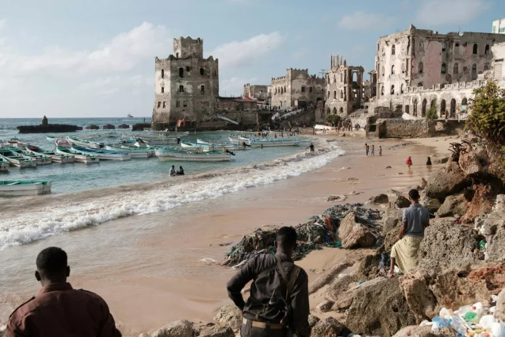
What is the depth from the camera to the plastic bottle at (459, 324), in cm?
435.2
